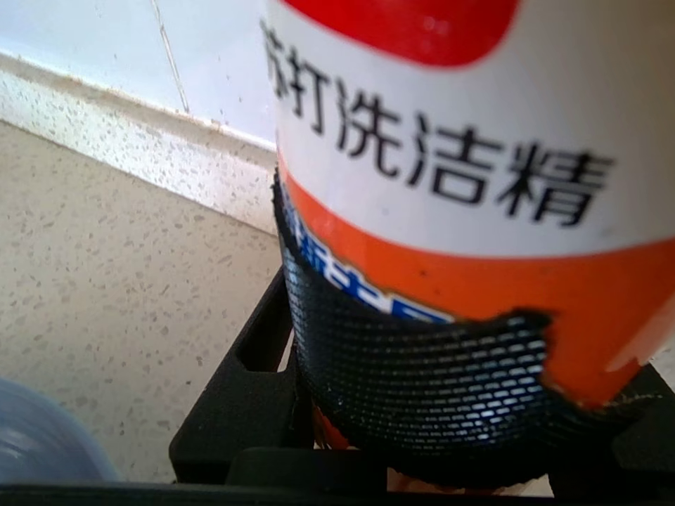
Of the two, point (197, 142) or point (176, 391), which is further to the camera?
point (197, 142)

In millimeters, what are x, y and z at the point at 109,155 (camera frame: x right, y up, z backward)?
(-128, 55, -272)

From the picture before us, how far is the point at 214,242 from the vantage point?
9.29 inches

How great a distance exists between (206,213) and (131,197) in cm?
4.4

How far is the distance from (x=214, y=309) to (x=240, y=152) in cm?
7.7

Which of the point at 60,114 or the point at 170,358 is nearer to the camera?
the point at 170,358

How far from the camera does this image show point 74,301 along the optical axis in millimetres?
212

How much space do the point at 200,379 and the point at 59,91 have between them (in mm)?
189

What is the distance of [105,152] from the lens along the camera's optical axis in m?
0.272

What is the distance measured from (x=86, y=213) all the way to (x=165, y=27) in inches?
4.06

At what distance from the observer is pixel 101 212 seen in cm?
25.1

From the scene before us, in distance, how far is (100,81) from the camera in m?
0.261

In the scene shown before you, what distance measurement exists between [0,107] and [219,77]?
0.569 ft

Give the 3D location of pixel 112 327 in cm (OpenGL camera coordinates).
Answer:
(-9.5, -3.2, -20.3)

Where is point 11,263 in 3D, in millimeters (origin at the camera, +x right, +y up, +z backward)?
(-150, -5, -226)

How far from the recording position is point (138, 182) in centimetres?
27.0

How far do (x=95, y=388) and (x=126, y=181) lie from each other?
129mm

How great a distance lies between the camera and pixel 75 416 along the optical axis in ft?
0.582

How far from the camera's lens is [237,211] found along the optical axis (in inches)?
9.59

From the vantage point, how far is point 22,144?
293 millimetres
